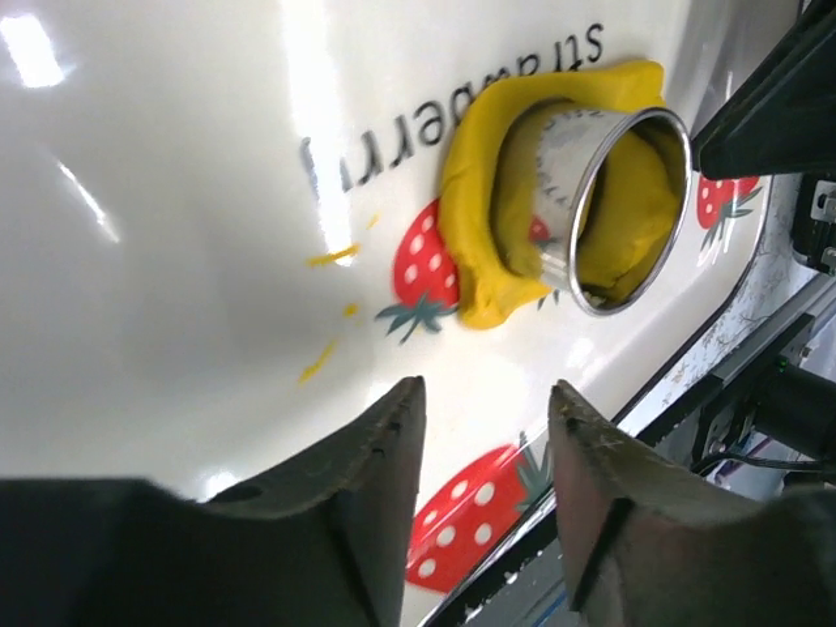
What's the along-axis gap between the gripper tips and the dough at 489,295? Answer in centimeters.
roughly 3.6 centimeters

